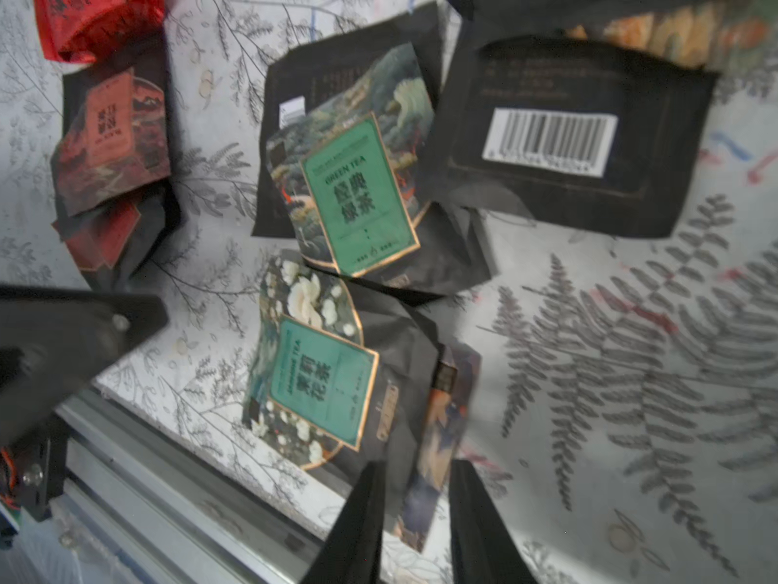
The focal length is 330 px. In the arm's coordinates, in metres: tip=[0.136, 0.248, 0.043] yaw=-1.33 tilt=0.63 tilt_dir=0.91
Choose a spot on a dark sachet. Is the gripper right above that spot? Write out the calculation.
Dark sachet: pixel (434, 439)
Going straight down, the gripper lands at: (451, 439)
Error right in the image ≈ -0.007 m
Error up in the image ≈ -0.001 m
Image right, in the arm's axes = (cos(yaw), sin(yaw)) = (cos(-1.33), sin(-1.33)) = (0.238, -0.971)
Image up, in the arm's axes = (-sin(yaw), cos(yaw)) = (0.971, 0.238)
Move = error right * image right + error up * image up = -0.007 * (0.238, -0.971) + (-0.001) * (0.971, 0.238) = (-0.003, 0.007) m
New position = tip + move = (0.136, 0.248) + (-0.003, 0.007) = (0.133, 0.255) m
Distance to move = sqrt((-0.003)^2 + 0.007^2) = 0.008 m
Lined up (within 0.02 m)? 0.008 < 0.02, so yes
